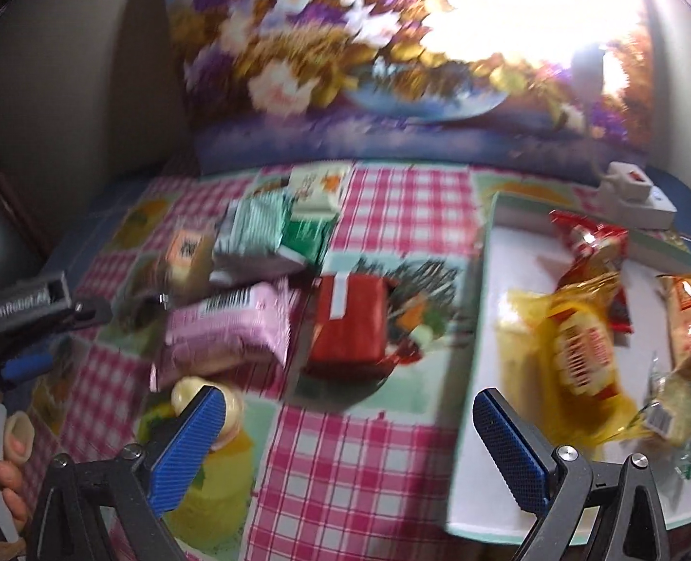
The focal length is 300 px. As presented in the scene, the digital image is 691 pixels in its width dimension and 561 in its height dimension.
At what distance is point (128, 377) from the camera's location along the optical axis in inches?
8.07

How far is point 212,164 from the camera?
374mm

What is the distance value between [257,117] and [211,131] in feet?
0.256

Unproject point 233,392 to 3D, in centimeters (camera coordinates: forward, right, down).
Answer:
(18.4, -7.7, 7.6)

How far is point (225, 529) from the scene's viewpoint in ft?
0.410

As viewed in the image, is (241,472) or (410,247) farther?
(410,247)

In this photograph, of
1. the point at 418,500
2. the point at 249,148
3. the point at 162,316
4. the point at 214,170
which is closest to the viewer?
the point at 418,500

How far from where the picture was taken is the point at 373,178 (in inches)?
11.79

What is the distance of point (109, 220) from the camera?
410 mm

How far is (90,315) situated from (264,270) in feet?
0.408

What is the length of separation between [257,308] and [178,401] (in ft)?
0.258

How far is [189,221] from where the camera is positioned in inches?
9.21

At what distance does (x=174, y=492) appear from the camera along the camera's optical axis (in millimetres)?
58

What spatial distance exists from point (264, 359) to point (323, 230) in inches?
4.25

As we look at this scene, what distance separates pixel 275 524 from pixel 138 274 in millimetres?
297

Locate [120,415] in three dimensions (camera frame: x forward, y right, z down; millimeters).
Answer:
(183, -195, 112)

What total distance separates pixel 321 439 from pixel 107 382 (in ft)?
0.715

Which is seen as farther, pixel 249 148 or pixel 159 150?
pixel 159 150

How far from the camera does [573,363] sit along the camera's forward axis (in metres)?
0.111

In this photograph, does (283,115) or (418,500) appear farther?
(283,115)

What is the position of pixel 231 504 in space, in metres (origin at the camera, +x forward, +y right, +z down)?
(0.136, -0.071, 0.136)

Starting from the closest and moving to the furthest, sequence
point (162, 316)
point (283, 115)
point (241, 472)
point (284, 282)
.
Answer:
point (241, 472), point (284, 282), point (162, 316), point (283, 115)

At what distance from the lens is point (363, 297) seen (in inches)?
7.17
